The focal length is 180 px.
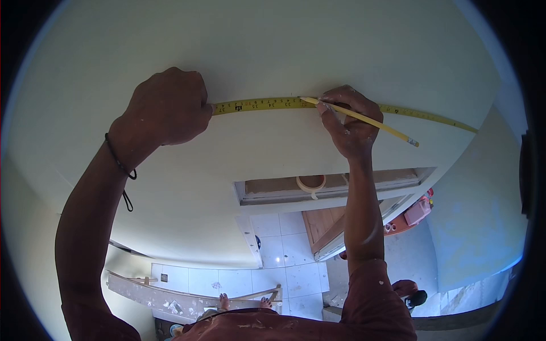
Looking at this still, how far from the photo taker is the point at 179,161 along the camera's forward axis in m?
0.410

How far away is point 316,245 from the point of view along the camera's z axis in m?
2.342

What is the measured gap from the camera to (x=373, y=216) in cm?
28.4

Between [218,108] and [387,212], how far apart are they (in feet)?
3.524

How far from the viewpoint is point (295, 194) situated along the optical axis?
0.547 m

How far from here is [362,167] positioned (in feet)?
0.833

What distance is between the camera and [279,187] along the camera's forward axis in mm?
561

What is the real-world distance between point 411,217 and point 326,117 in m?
2.658

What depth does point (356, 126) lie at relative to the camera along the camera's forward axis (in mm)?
213

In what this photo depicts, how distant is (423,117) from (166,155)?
65.1 cm

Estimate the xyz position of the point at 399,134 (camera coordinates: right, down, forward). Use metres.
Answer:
(0.168, -0.051, 0.170)

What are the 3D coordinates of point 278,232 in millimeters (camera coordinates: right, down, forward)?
(172, 924, 2724)

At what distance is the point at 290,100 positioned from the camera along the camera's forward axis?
25.2 cm

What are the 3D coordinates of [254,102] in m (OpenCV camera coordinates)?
(-0.020, -0.110, 0.249)

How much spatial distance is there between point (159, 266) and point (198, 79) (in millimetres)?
3446

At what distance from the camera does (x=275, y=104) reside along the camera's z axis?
252 millimetres

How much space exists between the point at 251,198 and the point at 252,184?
46mm
